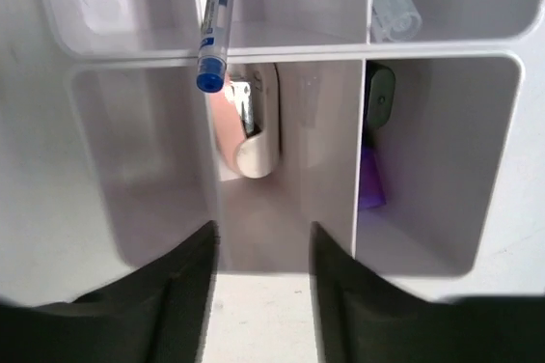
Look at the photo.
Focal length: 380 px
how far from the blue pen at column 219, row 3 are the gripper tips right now 83 millimetres
